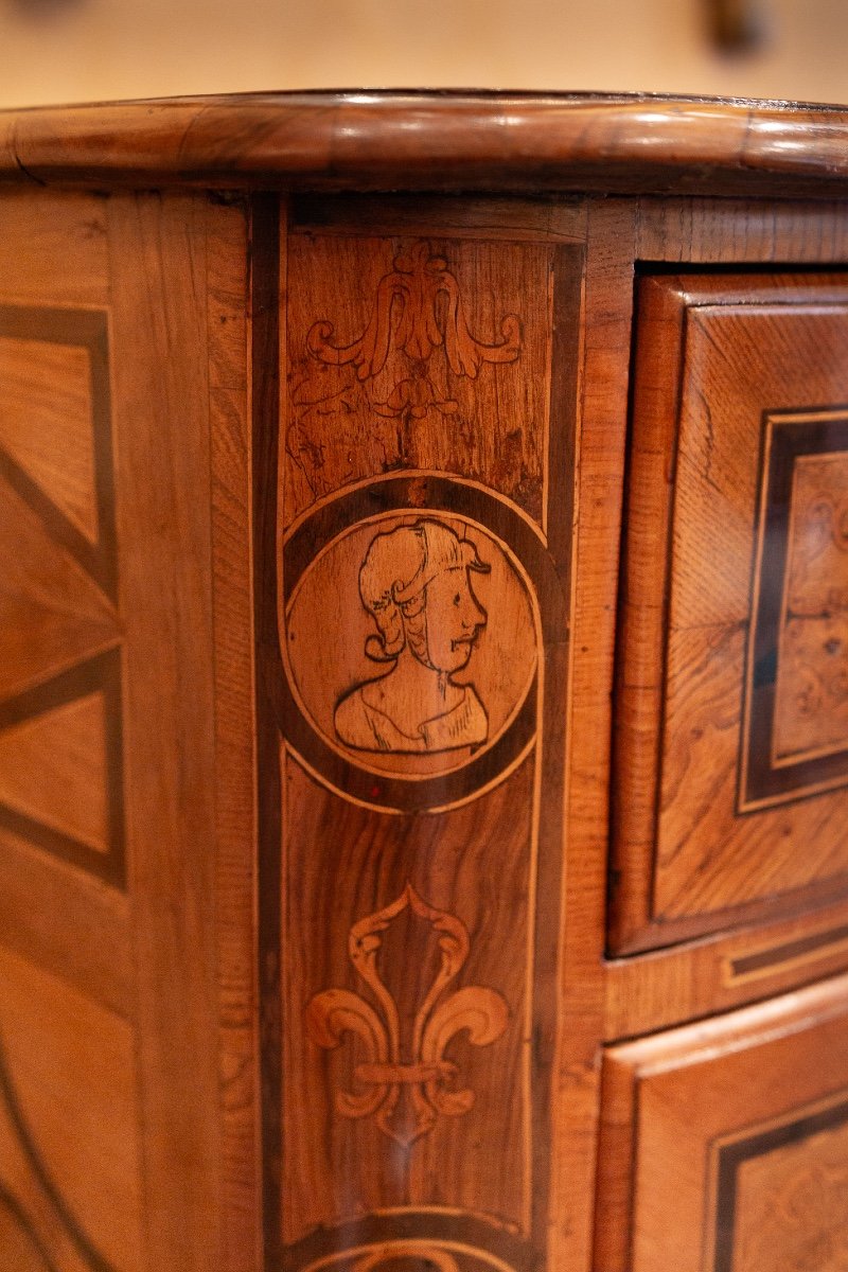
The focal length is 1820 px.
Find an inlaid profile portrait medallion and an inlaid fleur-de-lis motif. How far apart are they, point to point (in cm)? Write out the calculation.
Inlaid profile portrait medallion: at (412, 642), depth ~ 52.6 cm
Inlaid fleur-de-lis motif: at (377, 1028), depth ~ 55.3 cm
Difference in the image plane ~ 11.8 cm
Depth difference = 55.3 - 52.6 = 2.7 cm
Total distance = sqrt(difference in the image plane**2 + depth difference**2) = sqrt(11.8**2 + 2.7**2) = 12.1 cm
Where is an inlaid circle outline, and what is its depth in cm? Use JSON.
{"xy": [525, 570], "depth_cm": 52.7}
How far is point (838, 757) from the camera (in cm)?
58.8
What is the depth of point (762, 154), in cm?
49.2
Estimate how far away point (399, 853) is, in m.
0.541
